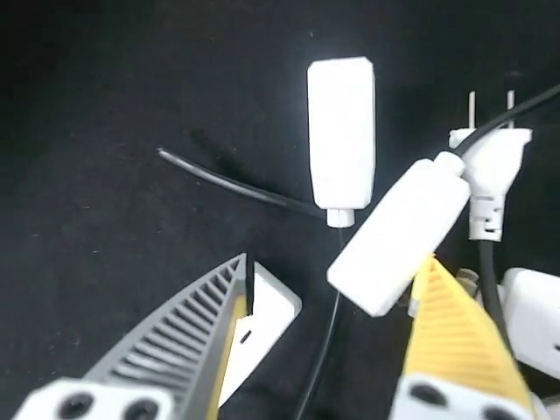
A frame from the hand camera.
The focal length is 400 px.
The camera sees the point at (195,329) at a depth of 9cm.
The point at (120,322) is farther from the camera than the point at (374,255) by 5cm.
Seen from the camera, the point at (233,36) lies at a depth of 18cm.
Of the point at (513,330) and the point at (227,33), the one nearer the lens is the point at (513,330).
